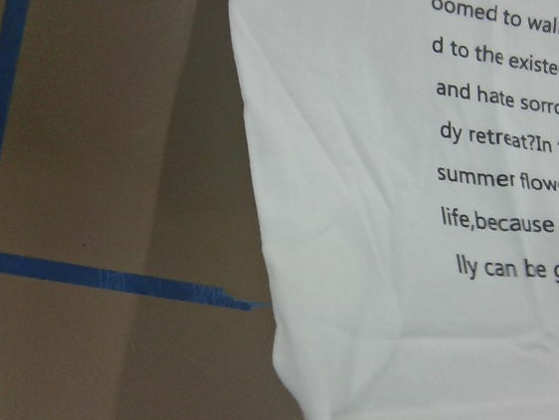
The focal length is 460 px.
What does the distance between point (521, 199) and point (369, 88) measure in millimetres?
92

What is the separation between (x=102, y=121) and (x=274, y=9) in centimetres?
9.7

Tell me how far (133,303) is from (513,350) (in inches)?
7.25

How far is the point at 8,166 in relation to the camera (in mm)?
220

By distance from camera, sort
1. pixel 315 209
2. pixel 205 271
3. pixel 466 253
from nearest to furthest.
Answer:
pixel 315 209 < pixel 466 253 < pixel 205 271

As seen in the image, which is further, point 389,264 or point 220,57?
point 220,57

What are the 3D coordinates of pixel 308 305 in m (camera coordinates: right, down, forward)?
(0.012, 0.038, 0.183)

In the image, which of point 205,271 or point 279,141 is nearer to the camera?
point 279,141

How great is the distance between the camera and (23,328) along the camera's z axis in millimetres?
225

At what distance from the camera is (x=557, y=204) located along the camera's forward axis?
225 millimetres

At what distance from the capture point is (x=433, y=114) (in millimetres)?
217

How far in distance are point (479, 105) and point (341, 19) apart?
0.078 metres

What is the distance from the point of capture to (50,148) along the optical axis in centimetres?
22.3

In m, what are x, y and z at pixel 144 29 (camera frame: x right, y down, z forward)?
(-0.065, -0.087, 0.224)

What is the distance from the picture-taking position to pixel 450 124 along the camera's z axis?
0.218 m

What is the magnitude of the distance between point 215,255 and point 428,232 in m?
0.105

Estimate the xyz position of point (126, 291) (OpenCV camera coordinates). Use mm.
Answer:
(-76, 40, 231)

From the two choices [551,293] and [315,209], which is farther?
[551,293]

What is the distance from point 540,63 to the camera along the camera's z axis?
0.757 feet

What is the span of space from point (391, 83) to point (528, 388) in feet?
0.514

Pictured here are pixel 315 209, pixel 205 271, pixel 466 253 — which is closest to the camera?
pixel 315 209

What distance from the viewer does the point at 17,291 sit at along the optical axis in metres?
0.224

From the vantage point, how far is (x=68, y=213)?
8.91 inches
